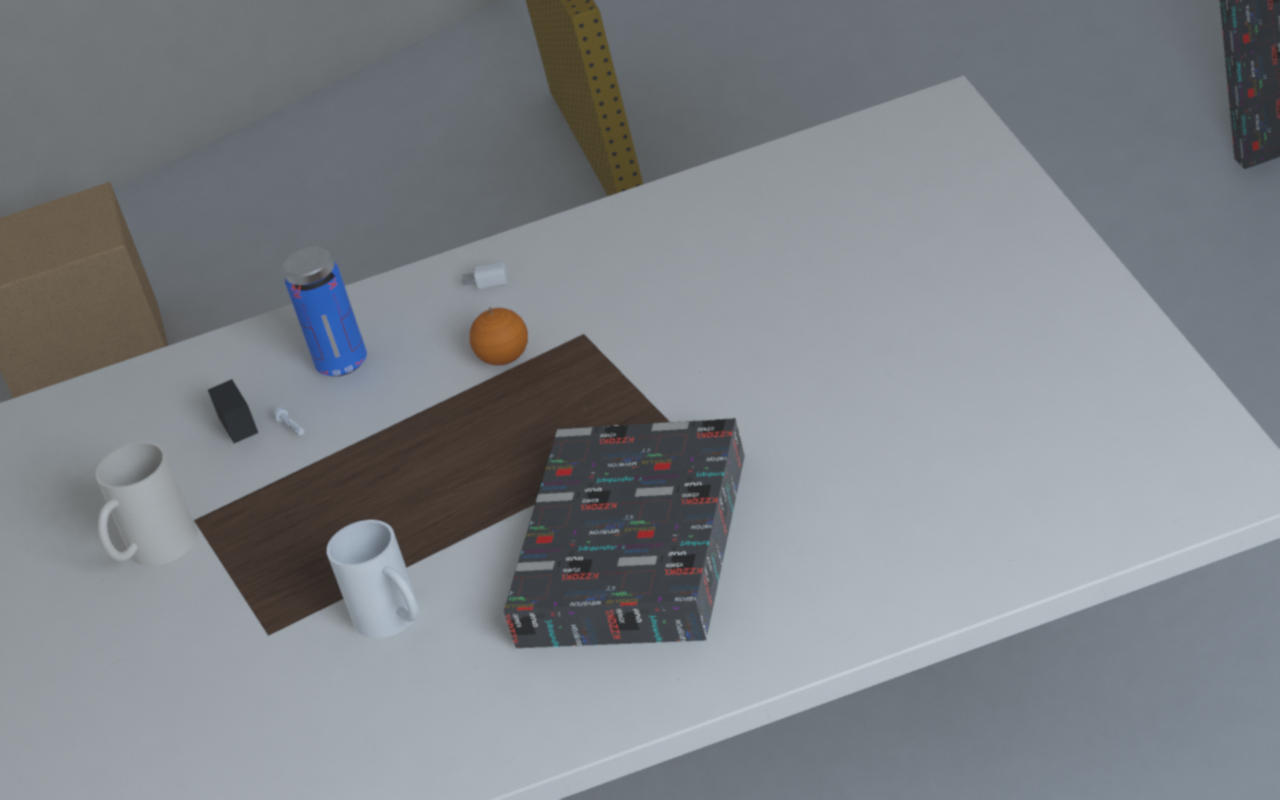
(1) Distance from the box at [233, 411] to the mug at [373, 579]? Give it in metres. Answer in JSON.
Solution: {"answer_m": 0.43}
(2) Can you tell me which is farther away, the box at [233, 411] or the spot at pixel [456, 731]? Answer in JSON.
Solution: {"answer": "box at [233, 411]"}
(3) please estimate depth for the jar at [324, 311]
Give it in metres. Answer in JSON.
Solution: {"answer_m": 3.03}
(4) Could you estimate how far the bolt at [284, 417] is from the camera? Give it in metres. Answer in JSON.
Solution: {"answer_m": 3.03}
(5) Now find how far the spot at pixel [125, 557] is from the jar at [324, 311]. Give it in metres. Answer in JSON.
Solution: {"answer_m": 0.38}
(6) Could you figure out which of the mug at [373, 579] and the spot at pixel [19, 343] is farther away? Answer in JSON.
Solution: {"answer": "spot at pixel [19, 343]"}
(7) What's the straight distance from the spot at pixel [652, 494] over to the bolt at [284, 417]? Give it in metres. Answer in JSON.
Solution: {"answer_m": 0.53}
